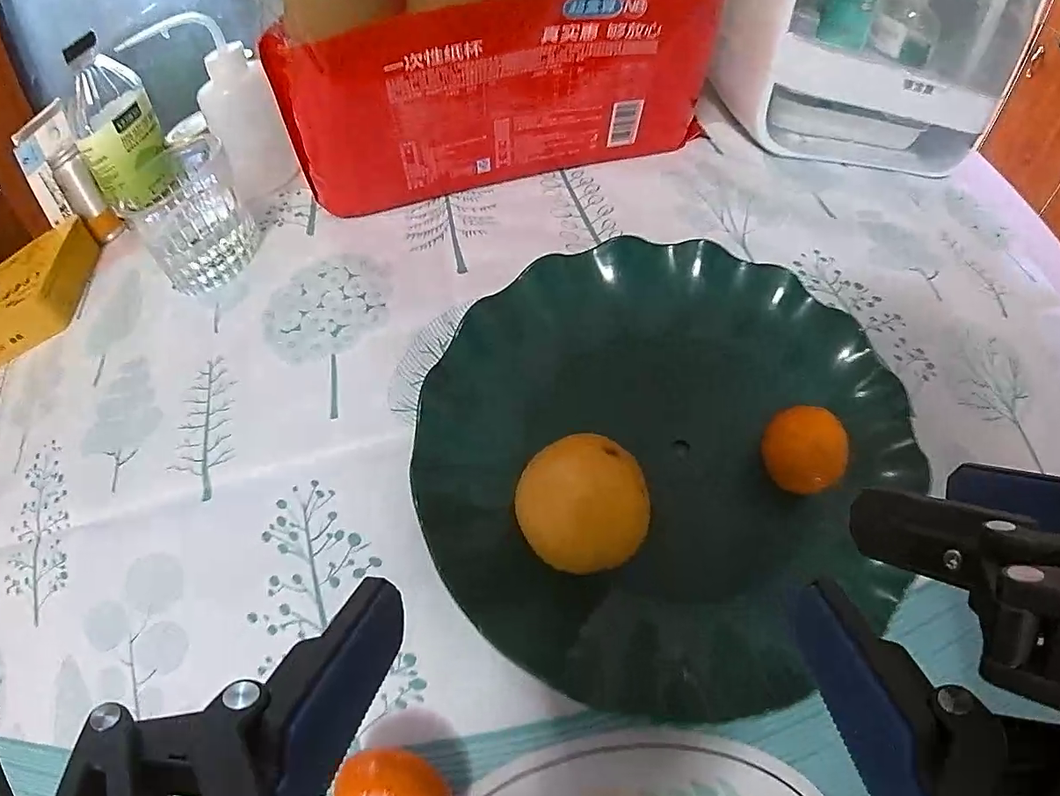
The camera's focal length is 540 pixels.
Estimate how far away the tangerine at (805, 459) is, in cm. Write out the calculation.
Actual span ≈ 4.0 cm
Edges: (805, 405), (805, 495)
Apparent span = 495 - 405 = 90 px
Depth = focal length · actual span / apparent span = 540 · 4.0 / 90 = 24.0 cm
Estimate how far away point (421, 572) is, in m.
0.225
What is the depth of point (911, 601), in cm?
22.7
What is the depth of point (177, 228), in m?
0.254
